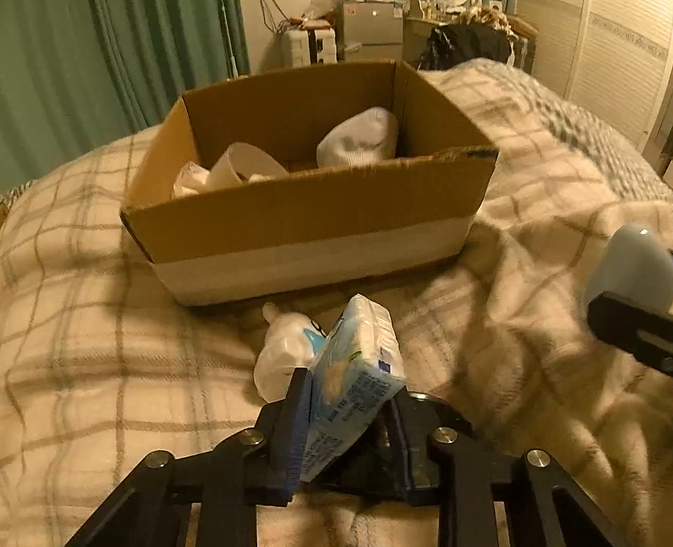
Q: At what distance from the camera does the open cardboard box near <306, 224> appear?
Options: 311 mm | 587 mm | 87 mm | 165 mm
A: 165 mm
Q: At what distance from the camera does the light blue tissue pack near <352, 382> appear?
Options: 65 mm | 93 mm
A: 93 mm
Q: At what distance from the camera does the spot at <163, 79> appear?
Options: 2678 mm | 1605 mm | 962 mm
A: 1605 mm
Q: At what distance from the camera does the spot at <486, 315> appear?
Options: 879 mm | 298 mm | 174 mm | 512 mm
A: 174 mm
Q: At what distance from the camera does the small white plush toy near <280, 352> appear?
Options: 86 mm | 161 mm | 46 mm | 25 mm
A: 161 mm
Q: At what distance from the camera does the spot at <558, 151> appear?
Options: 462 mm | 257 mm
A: 257 mm
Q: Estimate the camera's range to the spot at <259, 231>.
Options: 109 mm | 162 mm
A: 162 mm
